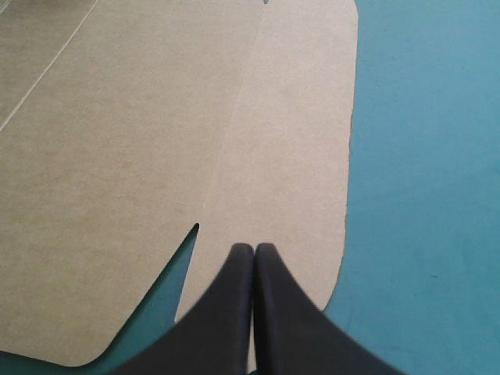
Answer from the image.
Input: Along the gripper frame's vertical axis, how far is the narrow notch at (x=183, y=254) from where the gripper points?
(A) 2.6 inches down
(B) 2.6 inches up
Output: A
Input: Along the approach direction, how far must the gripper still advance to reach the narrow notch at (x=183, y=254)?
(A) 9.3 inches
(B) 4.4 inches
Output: B
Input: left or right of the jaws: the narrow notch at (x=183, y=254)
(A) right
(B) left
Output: B
